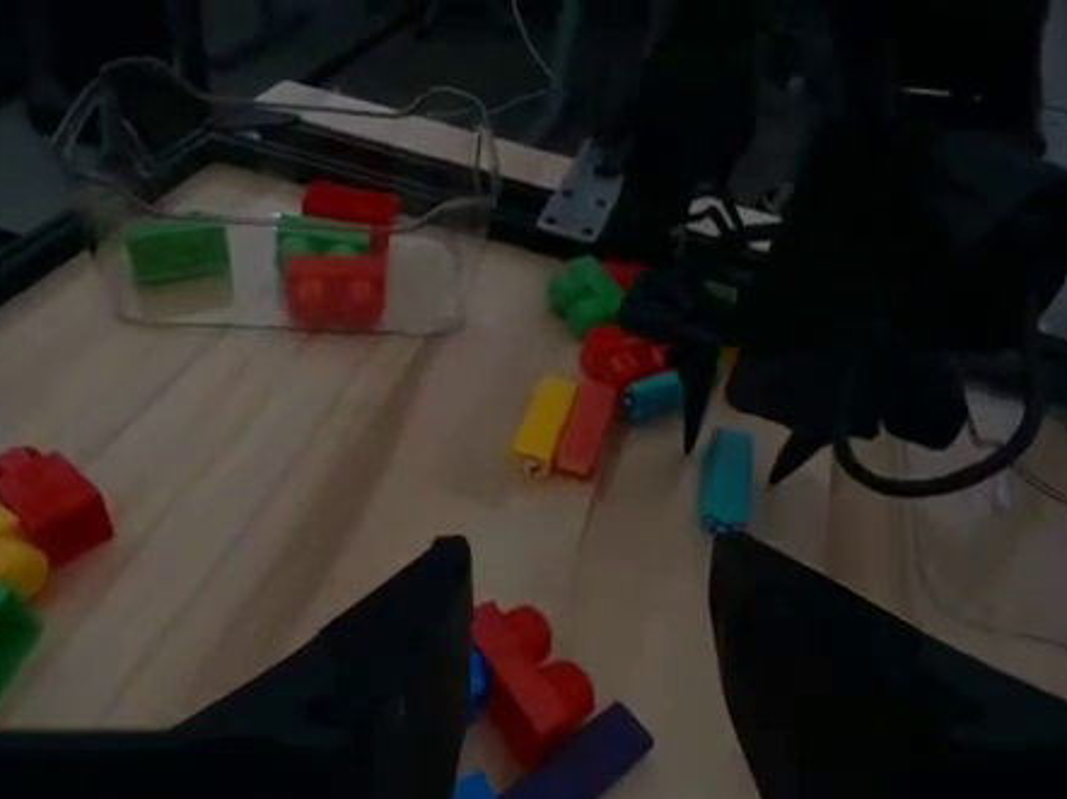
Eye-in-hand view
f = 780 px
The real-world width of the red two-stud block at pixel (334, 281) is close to 2.5 in.
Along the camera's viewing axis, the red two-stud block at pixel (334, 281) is 20.0 in out.
